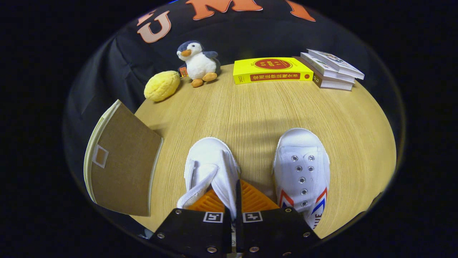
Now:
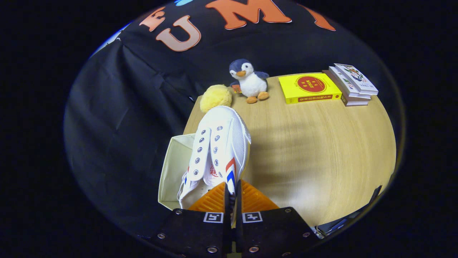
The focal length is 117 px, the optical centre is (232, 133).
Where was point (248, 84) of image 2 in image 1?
[193, 64]
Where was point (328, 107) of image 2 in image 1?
[295, 88]
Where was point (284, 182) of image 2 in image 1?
hidden
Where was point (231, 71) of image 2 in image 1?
[177, 51]
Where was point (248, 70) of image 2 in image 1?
[194, 49]
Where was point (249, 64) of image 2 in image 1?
[197, 44]
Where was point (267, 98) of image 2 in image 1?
[215, 80]
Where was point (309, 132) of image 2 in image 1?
[260, 113]
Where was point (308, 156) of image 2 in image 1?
[254, 148]
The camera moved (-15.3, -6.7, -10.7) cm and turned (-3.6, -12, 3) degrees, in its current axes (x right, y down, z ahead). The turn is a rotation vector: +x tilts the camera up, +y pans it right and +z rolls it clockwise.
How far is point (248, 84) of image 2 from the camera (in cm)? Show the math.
Same point in image 1: (193, 64)
Lens distortion: too large to triangulate
Depth by eye ≈ 45.3 cm
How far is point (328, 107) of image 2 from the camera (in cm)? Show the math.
Same point in image 1: (295, 88)
Lens distortion: too large to triangulate
Depth by eye ≈ 34.1 cm
